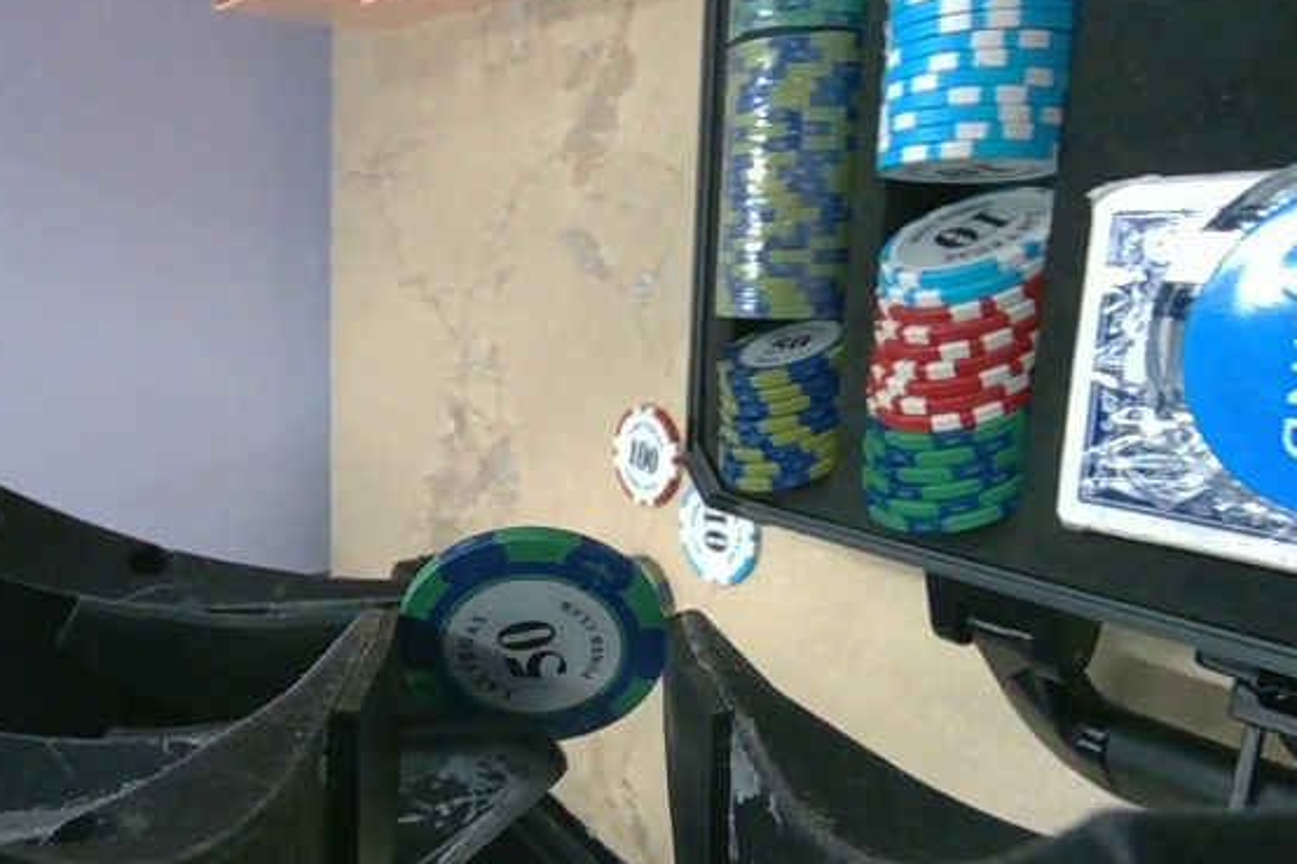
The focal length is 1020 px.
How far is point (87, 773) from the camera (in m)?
0.151
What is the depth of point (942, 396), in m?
0.215
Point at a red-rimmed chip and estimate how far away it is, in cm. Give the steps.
Position in the image: (649, 436)
Endpoints: (648, 406), (648, 504)
Size in pixels = 504 − 406 = 98 px
Actual size ≈ 3.9 cm
Distance from the camera = focal length × actual size ÷ size in pixels = 1020 × 3.9 ÷ 98 = 40.6 cm
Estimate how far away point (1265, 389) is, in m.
0.155
